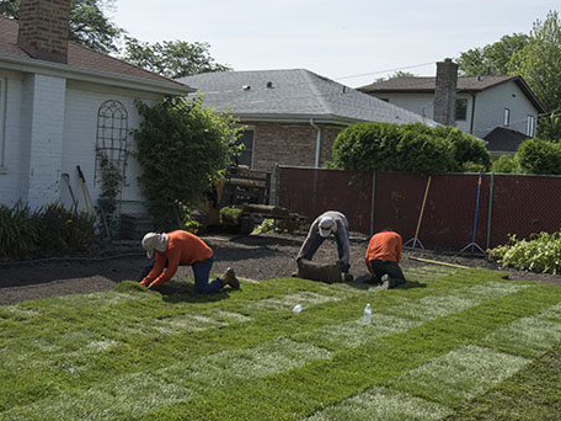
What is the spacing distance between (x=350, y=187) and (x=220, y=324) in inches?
391

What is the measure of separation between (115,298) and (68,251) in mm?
3449

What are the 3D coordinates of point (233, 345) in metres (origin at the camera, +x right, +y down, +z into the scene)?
(-0.43, 1.26, 6.14)

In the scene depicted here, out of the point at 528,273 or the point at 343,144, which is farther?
the point at 343,144

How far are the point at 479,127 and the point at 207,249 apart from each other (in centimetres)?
2731

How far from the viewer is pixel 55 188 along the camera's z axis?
39.3 feet

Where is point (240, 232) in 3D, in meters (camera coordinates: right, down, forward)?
(-0.93, 0.51, 15.66)

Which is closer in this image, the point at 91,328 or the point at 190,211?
the point at 91,328

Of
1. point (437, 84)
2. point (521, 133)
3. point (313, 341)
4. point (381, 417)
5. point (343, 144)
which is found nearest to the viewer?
point (381, 417)

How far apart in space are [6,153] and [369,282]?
6554 mm

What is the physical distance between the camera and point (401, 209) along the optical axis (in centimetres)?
1539

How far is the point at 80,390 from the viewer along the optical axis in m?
4.82

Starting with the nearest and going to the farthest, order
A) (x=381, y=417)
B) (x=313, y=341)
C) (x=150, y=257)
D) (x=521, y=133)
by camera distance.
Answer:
(x=381, y=417)
(x=313, y=341)
(x=150, y=257)
(x=521, y=133)

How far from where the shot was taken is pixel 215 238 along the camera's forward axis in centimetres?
1492

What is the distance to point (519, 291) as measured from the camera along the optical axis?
954 centimetres

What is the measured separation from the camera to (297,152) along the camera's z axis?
20.7 m

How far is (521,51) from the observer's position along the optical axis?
5174 cm

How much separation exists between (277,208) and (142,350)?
33.2 ft

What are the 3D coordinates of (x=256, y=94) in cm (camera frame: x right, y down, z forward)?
(-84, -426, 2360)

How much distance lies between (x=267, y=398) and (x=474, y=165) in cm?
1477

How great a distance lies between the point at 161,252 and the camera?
8.23 metres

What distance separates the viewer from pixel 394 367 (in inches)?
220

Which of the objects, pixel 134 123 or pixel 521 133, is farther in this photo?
pixel 521 133
